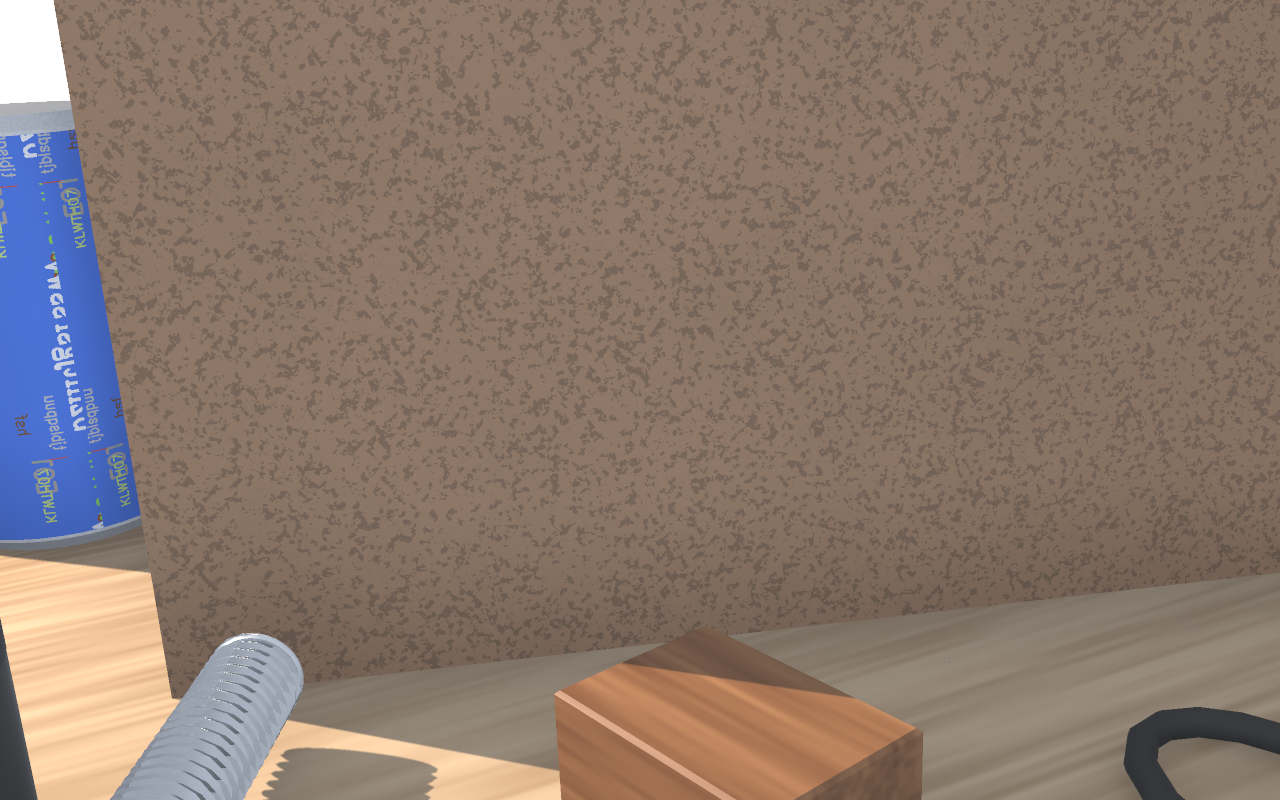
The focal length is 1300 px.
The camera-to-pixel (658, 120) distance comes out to 27.0 cm.
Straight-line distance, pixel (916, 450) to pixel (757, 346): 4.7 cm.
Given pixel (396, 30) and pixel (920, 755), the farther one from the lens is pixel (396, 30).
